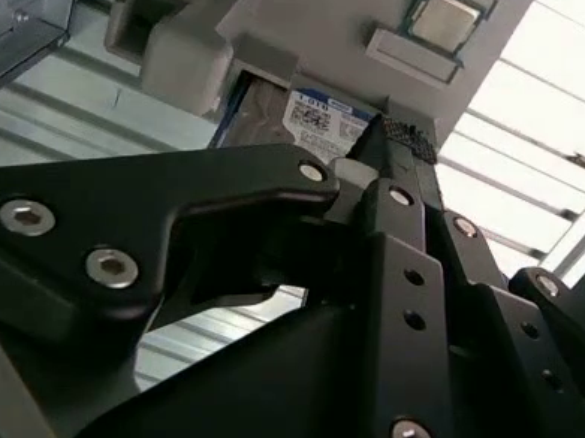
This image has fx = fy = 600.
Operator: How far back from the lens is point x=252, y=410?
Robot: That's 0.072 m.
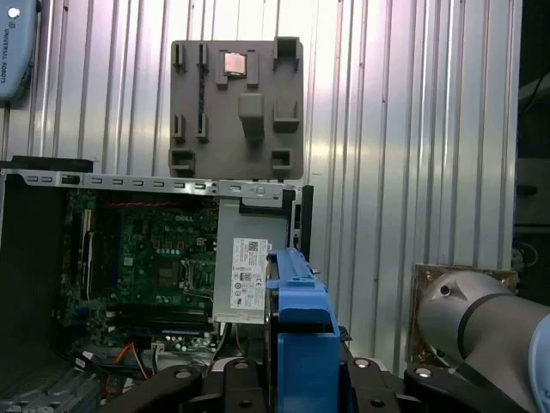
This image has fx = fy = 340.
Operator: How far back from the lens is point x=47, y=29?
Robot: That's 0.537 m.
